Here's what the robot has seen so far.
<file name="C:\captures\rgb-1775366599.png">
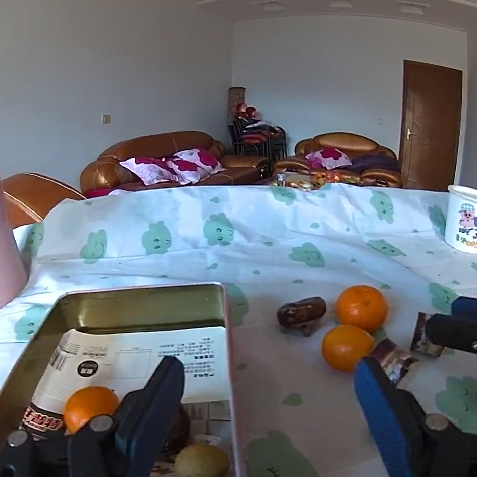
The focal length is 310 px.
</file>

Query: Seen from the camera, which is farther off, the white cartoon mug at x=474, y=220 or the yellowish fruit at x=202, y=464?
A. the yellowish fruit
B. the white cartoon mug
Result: B.
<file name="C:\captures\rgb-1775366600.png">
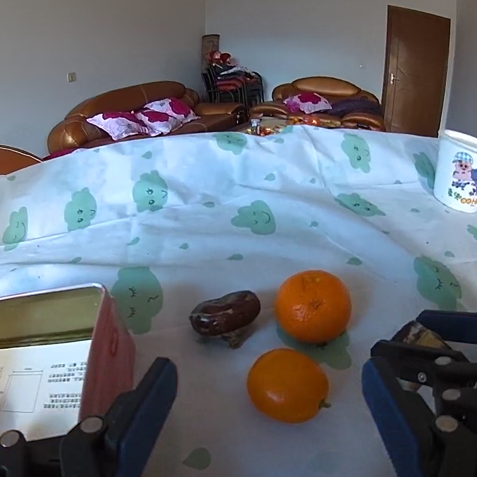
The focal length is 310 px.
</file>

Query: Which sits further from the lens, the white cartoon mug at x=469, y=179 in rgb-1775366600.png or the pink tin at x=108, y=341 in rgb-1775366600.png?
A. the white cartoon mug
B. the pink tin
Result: A.
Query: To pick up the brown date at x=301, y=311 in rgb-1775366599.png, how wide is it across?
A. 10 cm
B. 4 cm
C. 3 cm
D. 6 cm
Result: B.
